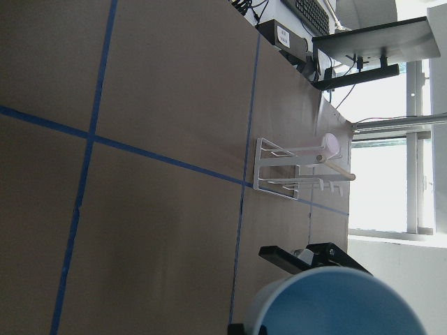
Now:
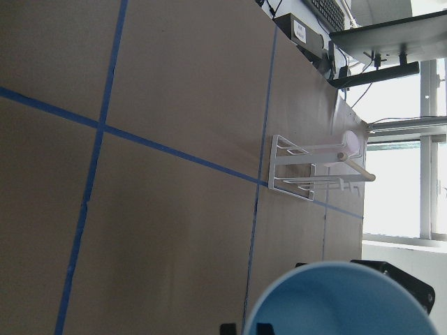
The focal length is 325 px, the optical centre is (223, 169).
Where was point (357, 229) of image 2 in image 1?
[342, 225]
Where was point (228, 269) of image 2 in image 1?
[215, 266]
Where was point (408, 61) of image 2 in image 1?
[388, 64]
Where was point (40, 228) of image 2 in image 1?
[36, 233]
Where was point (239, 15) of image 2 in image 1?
[222, 24]
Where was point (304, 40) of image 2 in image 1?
[287, 45]
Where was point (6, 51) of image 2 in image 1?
[1, 71]
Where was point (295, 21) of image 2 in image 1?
[278, 27]
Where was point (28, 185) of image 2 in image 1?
[23, 194]
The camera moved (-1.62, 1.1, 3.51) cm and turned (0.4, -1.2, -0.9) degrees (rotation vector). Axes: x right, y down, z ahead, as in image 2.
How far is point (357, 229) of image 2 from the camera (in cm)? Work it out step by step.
In image 1: (342, 225)
Lens distortion: small
Corrected for the turn = (342, 225) rotated by (-0.4, 1.2, 0.9) degrees = (349, 230)
Parallax in x = 349 - 357 = -8 px, too small to triangulate
Depth by eye ~ 127.6 cm
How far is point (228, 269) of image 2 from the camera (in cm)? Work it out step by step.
In image 1: (215, 266)
Lens distortion: small
Corrected for the turn = (215, 266) rotated by (-0.4, 1.2, 0.9) degrees = (220, 268)
Parallax in x = 220 - 228 = -8 px, too small to triangulate
Depth by eye ~ 64.5 cm
